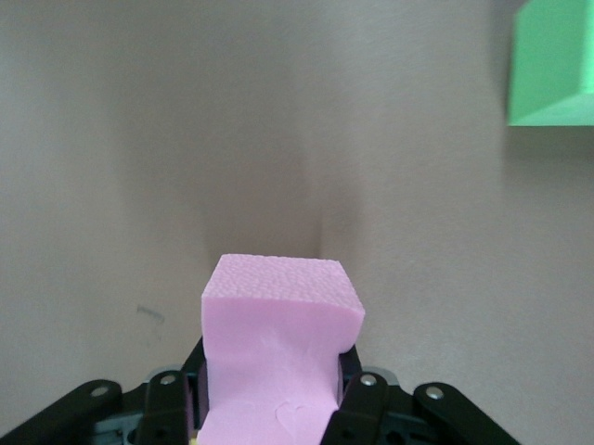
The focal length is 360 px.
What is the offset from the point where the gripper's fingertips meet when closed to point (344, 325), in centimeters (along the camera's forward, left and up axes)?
(-3.6, -2.6, 2.7)

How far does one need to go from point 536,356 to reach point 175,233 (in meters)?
0.229

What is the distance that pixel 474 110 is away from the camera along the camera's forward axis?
0.663 ft

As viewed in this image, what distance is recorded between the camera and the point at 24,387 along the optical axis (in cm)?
24.8

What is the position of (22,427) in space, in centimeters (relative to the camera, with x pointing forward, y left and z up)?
(9.3, 7.2, -5.2)

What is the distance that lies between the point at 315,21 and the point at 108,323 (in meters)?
0.230

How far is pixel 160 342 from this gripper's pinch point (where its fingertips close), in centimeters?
10.8

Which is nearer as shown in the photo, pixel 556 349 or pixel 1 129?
pixel 556 349

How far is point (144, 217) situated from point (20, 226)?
89mm

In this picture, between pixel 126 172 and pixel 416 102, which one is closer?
pixel 416 102

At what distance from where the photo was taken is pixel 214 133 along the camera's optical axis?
0.219 meters

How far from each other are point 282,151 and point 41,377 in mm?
227

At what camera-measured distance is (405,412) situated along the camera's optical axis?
10.7 cm

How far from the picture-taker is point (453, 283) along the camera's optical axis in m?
0.211

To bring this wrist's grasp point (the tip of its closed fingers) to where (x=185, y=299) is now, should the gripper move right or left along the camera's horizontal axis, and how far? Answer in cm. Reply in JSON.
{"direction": "left", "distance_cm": 6.3}

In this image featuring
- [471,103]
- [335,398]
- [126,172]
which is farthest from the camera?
[126,172]

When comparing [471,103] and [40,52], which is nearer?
[471,103]

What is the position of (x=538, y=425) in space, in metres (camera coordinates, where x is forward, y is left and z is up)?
(0.211, -0.141, -0.118)

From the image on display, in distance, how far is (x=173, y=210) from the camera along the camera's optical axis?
226 millimetres

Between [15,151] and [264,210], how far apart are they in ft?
0.564

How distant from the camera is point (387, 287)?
0.705ft

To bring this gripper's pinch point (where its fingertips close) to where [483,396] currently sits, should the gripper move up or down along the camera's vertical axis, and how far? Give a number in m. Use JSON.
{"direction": "down", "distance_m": 0.040}

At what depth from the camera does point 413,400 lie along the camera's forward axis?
110 millimetres

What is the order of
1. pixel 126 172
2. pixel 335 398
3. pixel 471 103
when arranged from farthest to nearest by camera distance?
1. pixel 126 172
2. pixel 471 103
3. pixel 335 398

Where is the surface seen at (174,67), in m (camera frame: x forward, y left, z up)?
(0.219, 0.077, 0.098)

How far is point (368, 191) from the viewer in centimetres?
21.2

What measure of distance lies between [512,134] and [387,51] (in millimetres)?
85
